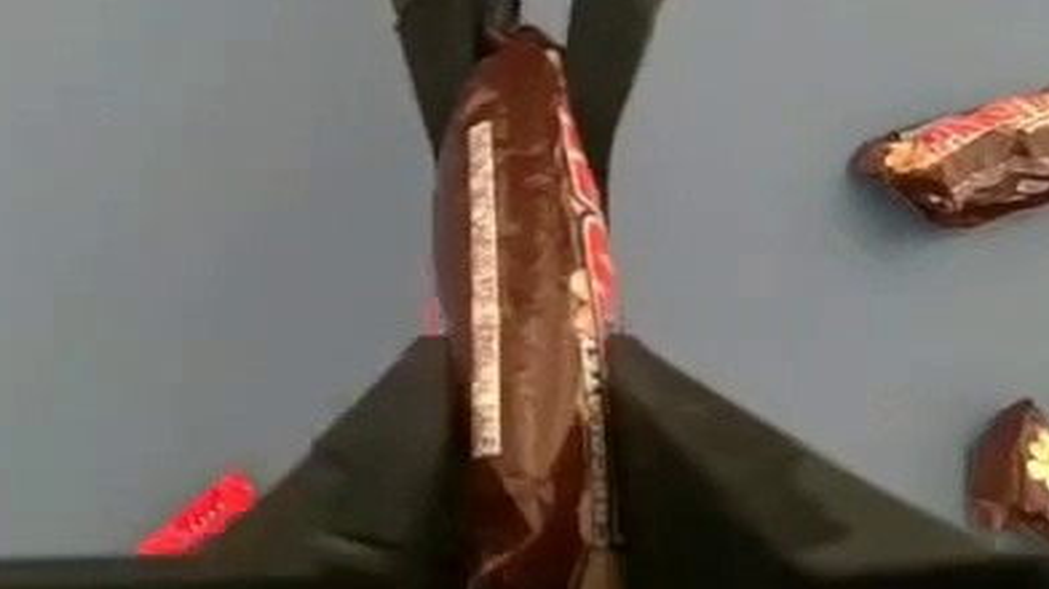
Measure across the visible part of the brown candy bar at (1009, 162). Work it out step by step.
Real span ≈ 3.8 cm
Endpoints: (990, 102), (1024, 209)
Span in pixels = √((1024 - 990)² + (209 - 102)²) = 112 px
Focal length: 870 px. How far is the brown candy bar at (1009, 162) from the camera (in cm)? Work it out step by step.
Distance from the camera = focal length × real span / span in pixels = 870 × 3.8 / 112 = 29.5 cm
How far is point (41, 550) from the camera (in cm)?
23.5
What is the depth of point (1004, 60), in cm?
32.4
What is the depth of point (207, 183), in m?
0.279
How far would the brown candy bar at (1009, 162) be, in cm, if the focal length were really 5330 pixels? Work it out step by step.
Distance from the camera = focal length × real span / span in pixels = 5330 × 3.8 / 112 = 180.8 cm
